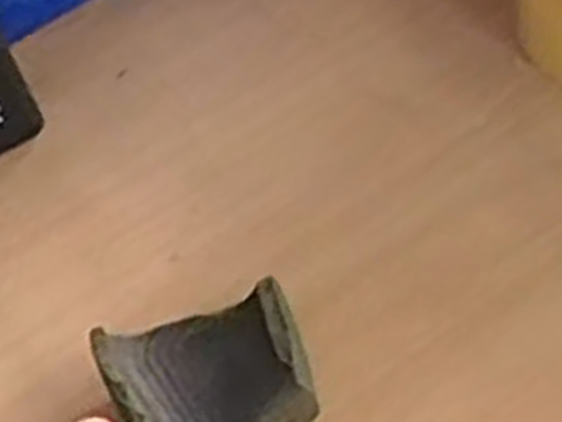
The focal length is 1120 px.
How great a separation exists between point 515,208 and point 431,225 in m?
0.047

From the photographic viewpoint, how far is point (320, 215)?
1.979ft

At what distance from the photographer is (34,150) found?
65.0 cm

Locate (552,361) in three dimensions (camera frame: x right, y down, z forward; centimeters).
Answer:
(13.3, 7.4, 53.6)

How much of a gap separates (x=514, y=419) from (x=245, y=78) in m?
0.276

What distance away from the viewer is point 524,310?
0.554m

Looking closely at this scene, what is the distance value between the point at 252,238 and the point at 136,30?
186 mm

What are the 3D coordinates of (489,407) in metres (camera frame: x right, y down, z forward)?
(0.099, 0.094, 0.524)

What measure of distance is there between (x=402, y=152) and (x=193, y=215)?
0.400 feet

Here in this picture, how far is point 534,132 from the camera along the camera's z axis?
24.26 inches

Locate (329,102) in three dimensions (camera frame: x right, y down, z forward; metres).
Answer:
(0.029, -0.065, 0.668)

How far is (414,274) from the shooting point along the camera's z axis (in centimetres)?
57.2

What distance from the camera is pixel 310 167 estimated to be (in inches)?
25.01

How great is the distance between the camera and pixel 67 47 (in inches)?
27.69

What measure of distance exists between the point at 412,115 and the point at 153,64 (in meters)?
0.164

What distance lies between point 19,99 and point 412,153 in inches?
8.64

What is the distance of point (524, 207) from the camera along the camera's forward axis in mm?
593

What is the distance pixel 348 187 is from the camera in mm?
616
